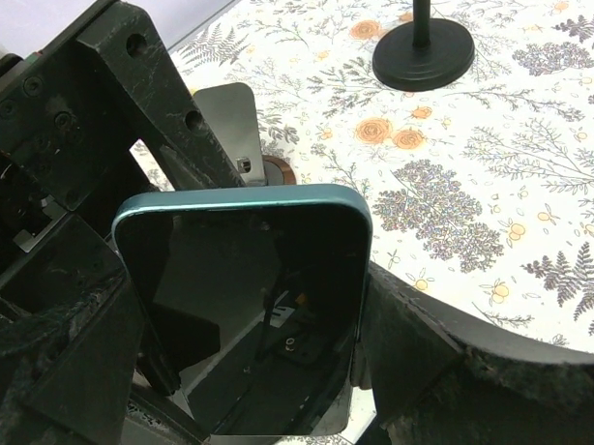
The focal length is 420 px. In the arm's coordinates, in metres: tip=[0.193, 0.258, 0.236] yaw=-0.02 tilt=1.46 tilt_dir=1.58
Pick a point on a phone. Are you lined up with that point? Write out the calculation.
Phone: at (245, 258)
Where the gripper would land if lowered vertically: (251, 268)
Gap right in the picture ≈ 0.008 m
Gap up in the picture ≈ -0.011 m (measured in the arm's xy plane; from this camera angle, the point appears above the landing spot)
Picture right, in the arm's axes = (cos(yaw), sin(yaw)) = (cos(-0.02), sin(-0.02)) = (1.000, -0.020)
Picture up, in the arm's axes = (-sin(yaw), cos(yaw)) = (0.020, 1.000)
Move = gap right * picture right + gap up * picture up = 0.008 * (1.000, -0.020) + (-0.011) * (0.020, 1.000) = (0.008, -0.011) m
New position = tip + move = (0.193, 0.258) + (0.008, -0.011) = (0.201, 0.247) m
Distance to move = sqrt(0.008^2 + (-0.011)^2) = 0.014 m
Lined up (within 0.02 m)? 0.014 < 0.02, so yes
